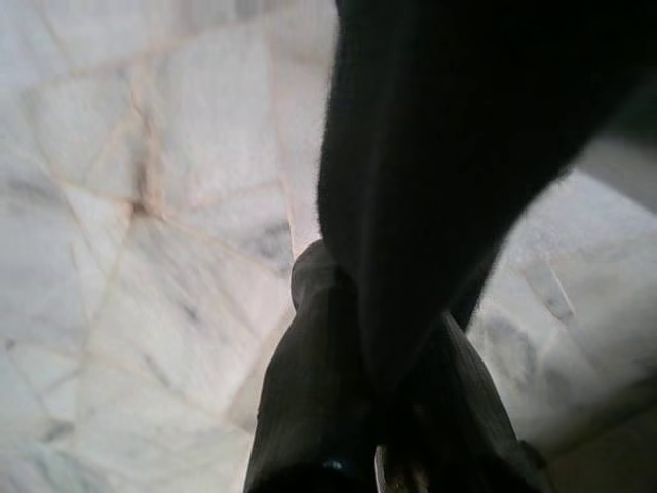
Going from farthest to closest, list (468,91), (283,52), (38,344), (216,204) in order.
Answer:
(38,344) > (216,204) > (283,52) > (468,91)

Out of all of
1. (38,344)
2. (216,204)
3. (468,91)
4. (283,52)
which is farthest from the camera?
(38,344)

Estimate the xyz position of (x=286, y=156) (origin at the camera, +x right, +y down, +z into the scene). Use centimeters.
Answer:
(-7.2, -13.5, 64.1)

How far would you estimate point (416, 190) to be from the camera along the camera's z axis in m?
0.080

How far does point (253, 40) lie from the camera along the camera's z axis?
1.911ft

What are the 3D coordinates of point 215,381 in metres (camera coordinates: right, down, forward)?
(-0.248, 0.291, 0.859)

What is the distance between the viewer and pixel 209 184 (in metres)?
0.678

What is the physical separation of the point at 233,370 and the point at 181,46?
0.600m

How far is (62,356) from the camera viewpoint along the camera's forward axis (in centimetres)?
87.5

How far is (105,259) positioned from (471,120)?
0.834 m

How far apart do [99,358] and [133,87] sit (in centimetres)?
57.4

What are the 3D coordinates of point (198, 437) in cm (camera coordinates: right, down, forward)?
(-30.7, 44.3, 92.8)

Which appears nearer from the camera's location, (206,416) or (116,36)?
(116,36)

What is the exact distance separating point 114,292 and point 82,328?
0.416 ft

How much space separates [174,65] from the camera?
1.997 ft

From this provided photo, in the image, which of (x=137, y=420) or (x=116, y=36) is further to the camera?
(x=137, y=420)

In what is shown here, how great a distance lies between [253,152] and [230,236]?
0.513 feet

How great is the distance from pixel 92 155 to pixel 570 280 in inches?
33.09

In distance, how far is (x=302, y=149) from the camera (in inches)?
24.91

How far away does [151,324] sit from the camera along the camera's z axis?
0.817m

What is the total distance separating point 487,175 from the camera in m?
0.078

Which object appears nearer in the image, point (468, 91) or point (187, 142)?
point (468, 91)

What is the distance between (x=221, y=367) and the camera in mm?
839
